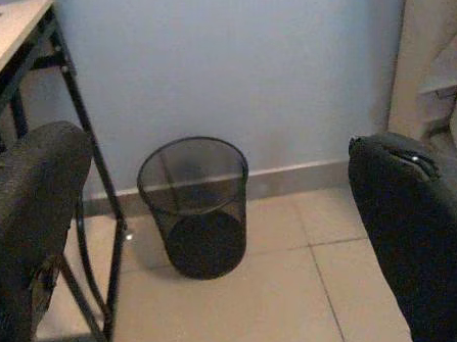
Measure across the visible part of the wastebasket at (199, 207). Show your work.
True span ≈ 22.0 cm
Opposite edges: (149, 206), (245, 209)
Apparent span = √((245 − 149)² + (209 − 206)²) = 96 px
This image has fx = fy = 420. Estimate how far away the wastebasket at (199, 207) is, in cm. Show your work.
Distance = focal length × true span ÷ apparent span = 420 × 22.0 ÷ 96 = 96.2 cm
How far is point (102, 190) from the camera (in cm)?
114.7
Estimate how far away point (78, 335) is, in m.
0.911
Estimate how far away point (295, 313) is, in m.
0.934
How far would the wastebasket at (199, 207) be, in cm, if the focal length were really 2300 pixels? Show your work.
Distance = focal length × true span ÷ apparent span = 2300 × 22.0 ÷ 96 = 527.1 cm
